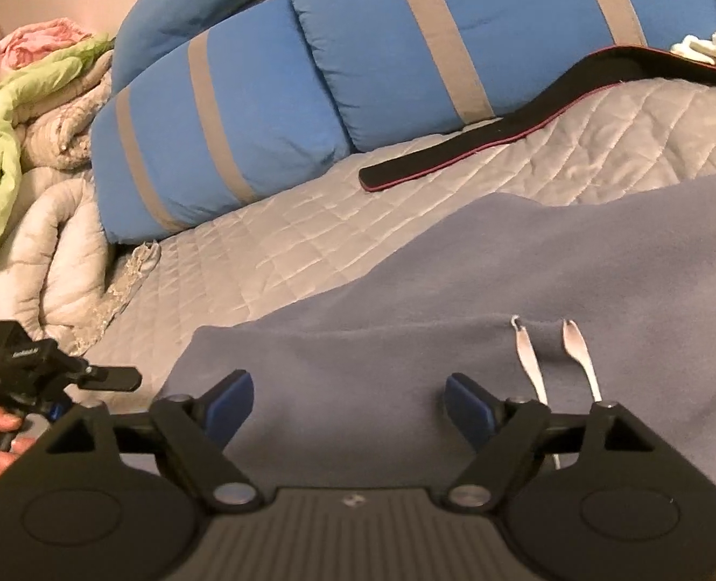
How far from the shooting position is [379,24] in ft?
1.38

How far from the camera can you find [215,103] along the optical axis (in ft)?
1.85

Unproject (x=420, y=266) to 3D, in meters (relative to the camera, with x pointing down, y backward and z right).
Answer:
(-0.015, -0.250, 0.040)

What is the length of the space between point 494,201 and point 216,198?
53.8 cm

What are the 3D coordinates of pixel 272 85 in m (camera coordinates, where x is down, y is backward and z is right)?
(-0.304, -0.530, -0.127)

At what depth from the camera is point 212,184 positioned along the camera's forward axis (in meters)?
0.64

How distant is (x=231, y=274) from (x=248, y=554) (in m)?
0.45

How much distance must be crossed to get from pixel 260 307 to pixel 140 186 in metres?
0.50

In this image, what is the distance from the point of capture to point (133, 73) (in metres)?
0.69

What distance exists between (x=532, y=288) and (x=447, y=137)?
32.5 centimetres

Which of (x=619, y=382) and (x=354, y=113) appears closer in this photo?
(x=619, y=382)

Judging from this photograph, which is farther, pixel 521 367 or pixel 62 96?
pixel 62 96

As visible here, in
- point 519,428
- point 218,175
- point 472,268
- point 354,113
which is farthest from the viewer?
point 218,175

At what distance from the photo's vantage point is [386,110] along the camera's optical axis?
48.2 cm

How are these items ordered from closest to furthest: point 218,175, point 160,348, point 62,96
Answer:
1. point 160,348
2. point 218,175
3. point 62,96

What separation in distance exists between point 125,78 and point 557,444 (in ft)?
3.28

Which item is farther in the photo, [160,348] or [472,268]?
[160,348]

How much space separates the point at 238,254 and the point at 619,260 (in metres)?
0.45

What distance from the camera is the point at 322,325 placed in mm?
260

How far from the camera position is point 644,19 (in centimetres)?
27.8

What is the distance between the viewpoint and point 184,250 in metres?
0.68

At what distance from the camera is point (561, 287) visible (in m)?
0.18

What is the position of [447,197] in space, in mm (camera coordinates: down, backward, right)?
(-89, -370, 86)
